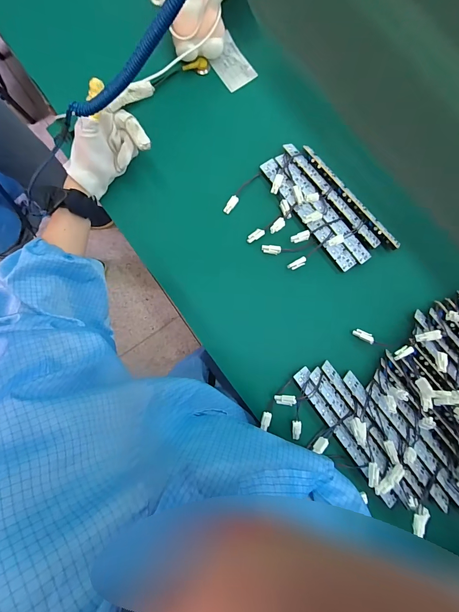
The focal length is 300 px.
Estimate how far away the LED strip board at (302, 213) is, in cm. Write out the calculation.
Edges: (269, 159), (357, 264)
Actual span ~ 19.2 cm
Span in the image = sqrt((357 - 269)**2 + (264 - 159)**2) = 137 px
Depth = focal length * actual span / span in the image = 300 * 19.2 / 137 = 42.0 cm
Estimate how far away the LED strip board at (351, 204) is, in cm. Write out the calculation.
Edges: (303, 149), (395, 249)
Actual span ~ 18.8 cm
Span in the image = sqrt((395 - 303)**2 + (249 - 149)**2) = 136 px
Depth = focal length * actual span / span in the image = 300 * 18.8 / 136 = 41.5 cm
